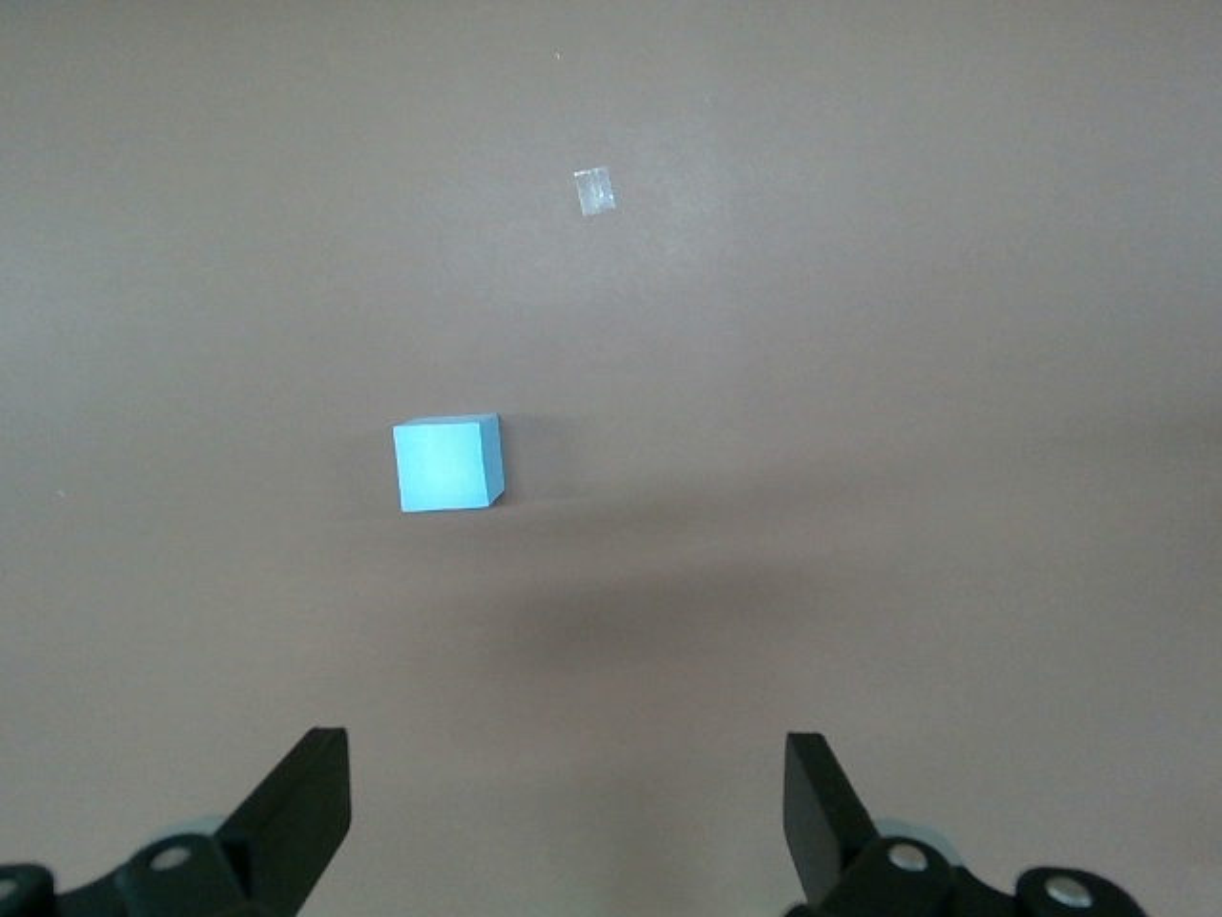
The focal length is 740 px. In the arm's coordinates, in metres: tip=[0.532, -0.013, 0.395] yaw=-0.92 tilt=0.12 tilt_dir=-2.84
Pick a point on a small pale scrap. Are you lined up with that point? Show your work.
Small pale scrap: pixel (596, 191)
Spot straight below the gripper: (624, 443)
Error right in the image: about -0.015 m
Error up in the image: about 0.180 m
Image right, in the arm's axes = (cos(yaw), sin(yaw)) = (cos(-0.92), sin(-0.92)) = (0.606, -0.796)
Image up, in the arm's axes = (-sin(yaw), cos(yaw)) = (0.796, 0.606)
Move = error right * image right + error up * image up = -0.015 * (0.606, -0.796) + 0.180 * (0.796, 0.606) = (0.134, 0.121) m
Goal = tip + move = (0.532, -0.013) + (0.134, 0.121) = (0.666, 0.108) m
Distance to move = sqrt(0.134^2 + 0.121^2) = 0.181 m
Lined up (within 0.02 m)? 0.181 >= 0.02, so no
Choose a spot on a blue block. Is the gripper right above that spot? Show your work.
Blue block: pixel (447, 457)
Spot straight below the gripper: (624, 443)
Error right in the image: about -0.117 m
Error up in the image: about 0.003 m
Image right, in the arm's axes = (cos(yaw), sin(yaw)) = (cos(-0.92), sin(-0.92)) = (0.606, -0.796)
Image up, in the arm's axes = (-sin(yaw), cos(yaw)) = (0.796, 0.606)
Move = error right * image right + error up * image up = -0.117 * (0.606, -0.796) + 0.003 * (0.796, 0.606) = (-0.069, 0.095) m
Goal = tip + move = (0.532, -0.013) + (-0.069, 0.095) = (0.463, 0.082) m
Distance to move = sqrt((-0.069)^2 + 0.095^2) = 0.117 m
Lined up (within 0.02 m)? 0.117 >= 0.02, so no
